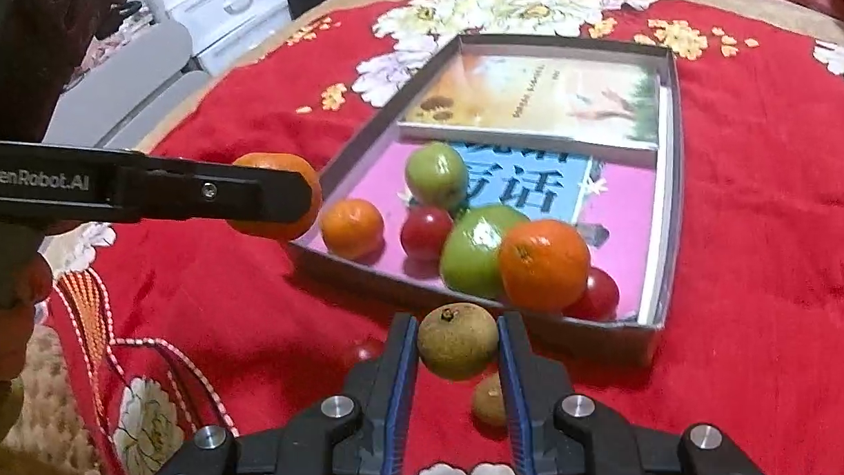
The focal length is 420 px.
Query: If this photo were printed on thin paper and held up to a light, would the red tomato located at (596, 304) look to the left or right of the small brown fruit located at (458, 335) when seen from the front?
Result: right
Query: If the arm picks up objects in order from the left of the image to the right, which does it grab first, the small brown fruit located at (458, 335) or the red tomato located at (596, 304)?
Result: the small brown fruit
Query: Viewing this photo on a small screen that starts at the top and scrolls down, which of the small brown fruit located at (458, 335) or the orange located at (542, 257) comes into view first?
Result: the orange
